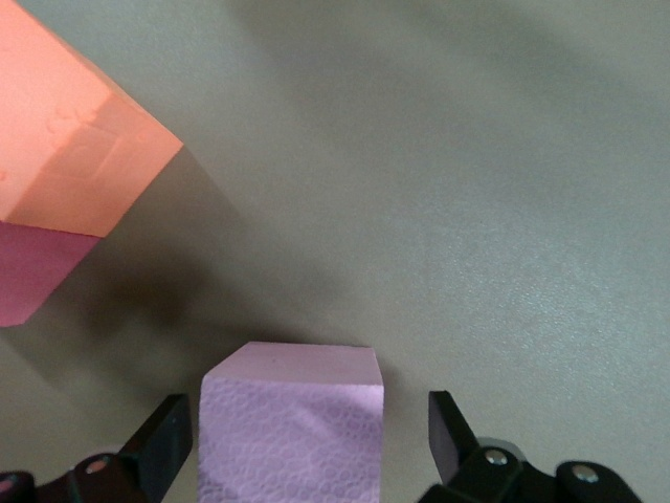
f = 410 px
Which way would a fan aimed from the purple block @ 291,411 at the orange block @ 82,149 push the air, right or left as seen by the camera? left
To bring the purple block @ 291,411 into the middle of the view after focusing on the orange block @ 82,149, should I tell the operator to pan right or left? right
